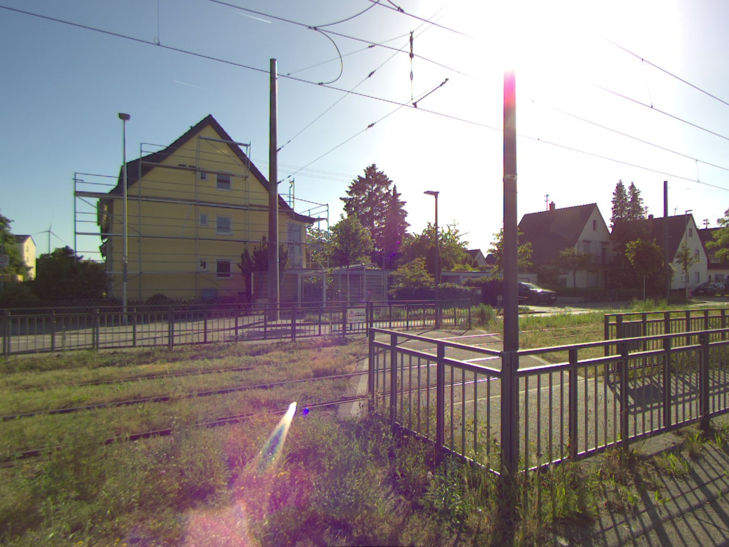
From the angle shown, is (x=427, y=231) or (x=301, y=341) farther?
(x=427, y=231)

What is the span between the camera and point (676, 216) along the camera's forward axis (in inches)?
2209

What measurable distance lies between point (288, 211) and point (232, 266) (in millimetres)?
5229

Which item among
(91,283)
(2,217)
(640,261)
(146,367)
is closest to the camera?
(146,367)

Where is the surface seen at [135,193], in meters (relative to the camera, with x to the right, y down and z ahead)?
(-13.47, -4.52, 26.79)

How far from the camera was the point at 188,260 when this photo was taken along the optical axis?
2821 centimetres

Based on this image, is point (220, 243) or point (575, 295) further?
point (575, 295)

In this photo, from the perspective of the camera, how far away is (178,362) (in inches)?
349

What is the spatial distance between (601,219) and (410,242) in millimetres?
20434

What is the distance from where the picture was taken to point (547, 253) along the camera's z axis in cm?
4511

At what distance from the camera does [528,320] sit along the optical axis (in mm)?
15984

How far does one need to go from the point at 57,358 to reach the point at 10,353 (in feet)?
8.93

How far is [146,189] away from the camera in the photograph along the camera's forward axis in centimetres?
2706

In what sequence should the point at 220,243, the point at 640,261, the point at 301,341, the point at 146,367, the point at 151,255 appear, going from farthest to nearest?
the point at 640,261 > the point at 220,243 > the point at 151,255 > the point at 301,341 > the point at 146,367

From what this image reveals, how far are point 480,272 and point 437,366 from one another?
30.6 m

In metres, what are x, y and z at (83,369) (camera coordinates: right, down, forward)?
(-5.26, 1.73, 8.53)

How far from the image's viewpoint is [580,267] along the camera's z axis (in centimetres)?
4442

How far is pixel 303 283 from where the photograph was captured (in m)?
28.0

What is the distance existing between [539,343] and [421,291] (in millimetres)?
17629

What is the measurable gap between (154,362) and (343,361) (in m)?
3.84

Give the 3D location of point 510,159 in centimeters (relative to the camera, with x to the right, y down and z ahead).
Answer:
(111, -83, 338)

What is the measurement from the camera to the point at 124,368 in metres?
8.32
